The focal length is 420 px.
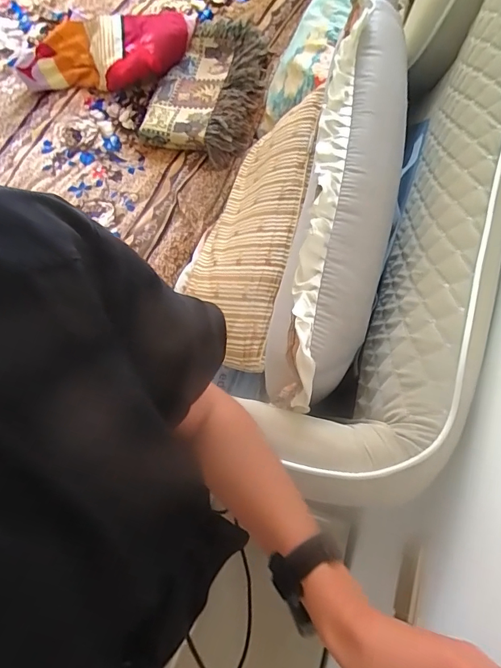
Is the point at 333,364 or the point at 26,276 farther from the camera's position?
the point at 333,364

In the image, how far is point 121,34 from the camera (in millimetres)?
1297

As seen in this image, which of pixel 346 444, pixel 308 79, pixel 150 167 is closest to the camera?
pixel 346 444

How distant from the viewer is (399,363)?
0.53 metres

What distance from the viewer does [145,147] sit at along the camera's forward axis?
1260mm

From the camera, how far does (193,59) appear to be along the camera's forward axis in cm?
134.5

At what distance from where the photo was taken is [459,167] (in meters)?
0.61

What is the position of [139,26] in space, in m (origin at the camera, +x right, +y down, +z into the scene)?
(-0.345, -0.956, 1.310)

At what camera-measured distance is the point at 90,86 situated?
51.82 inches

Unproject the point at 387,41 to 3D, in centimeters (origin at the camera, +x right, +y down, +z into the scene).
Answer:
(22.2, -47.3, 67.7)

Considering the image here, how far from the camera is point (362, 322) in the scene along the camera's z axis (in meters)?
0.56

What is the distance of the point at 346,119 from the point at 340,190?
0.408 ft

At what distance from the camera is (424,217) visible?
24.94 inches

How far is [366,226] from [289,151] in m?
0.53

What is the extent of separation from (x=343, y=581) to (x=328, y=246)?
1.245ft

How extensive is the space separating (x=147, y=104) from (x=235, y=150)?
0.33 metres

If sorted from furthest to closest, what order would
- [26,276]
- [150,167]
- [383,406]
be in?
1. [150,167]
2. [383,406]
3. [26,276]

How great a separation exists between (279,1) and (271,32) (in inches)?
6.74

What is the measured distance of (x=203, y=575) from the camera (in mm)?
543

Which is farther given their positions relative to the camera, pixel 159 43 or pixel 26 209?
pixel 159 43

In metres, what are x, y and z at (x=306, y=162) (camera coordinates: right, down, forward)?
(0.129, -0.394, 0.962)

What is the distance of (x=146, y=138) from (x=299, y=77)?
0.47m

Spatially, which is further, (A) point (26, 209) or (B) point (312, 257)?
(B) point (312, 257)
